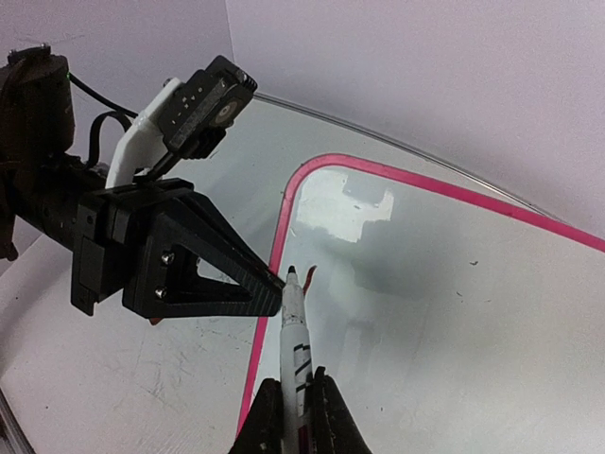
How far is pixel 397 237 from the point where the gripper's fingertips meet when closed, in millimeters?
85

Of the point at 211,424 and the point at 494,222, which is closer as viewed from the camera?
the point at 494,222

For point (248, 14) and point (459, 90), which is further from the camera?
point (248, 14)

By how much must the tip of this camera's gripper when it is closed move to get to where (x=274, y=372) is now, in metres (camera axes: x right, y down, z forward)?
(-0.015, 0.038, 0.096)

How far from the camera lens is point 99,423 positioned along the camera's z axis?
282 millimetres

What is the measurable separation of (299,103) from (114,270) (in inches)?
25.86

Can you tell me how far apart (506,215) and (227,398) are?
0.310 metres

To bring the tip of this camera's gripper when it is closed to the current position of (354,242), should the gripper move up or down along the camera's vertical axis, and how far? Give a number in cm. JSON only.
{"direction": "up", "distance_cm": 4.4}

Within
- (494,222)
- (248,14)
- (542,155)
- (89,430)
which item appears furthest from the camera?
(248,14)

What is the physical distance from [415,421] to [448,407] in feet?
0.075

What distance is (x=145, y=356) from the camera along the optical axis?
33.8cm

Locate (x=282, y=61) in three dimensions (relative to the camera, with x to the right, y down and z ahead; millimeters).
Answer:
(-30, -370, 657)

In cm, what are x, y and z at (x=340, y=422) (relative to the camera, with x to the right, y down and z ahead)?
(1.1, 4.6, 6.8)

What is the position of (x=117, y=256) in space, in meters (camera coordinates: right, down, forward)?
(-0.088, 0.014, 0.144)

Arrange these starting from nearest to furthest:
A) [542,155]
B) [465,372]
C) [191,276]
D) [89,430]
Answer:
[465,372]
[191,276]
[89,430]
[542,155]

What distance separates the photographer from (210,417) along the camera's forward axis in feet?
0.968

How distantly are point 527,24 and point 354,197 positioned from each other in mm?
427

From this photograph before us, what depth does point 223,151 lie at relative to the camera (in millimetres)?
563

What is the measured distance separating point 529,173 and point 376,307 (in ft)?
1.600

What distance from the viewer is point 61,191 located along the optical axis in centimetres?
16.1

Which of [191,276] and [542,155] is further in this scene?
[542,155]

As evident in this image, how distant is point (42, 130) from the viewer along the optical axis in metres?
0.141

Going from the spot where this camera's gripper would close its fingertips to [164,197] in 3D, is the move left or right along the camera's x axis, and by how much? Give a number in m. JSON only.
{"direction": "left", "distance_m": 0.072}

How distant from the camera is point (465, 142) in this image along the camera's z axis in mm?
512

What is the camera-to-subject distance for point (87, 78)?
46.0 centimetres

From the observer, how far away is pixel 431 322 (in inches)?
5.94

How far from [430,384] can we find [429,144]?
1.682 feet
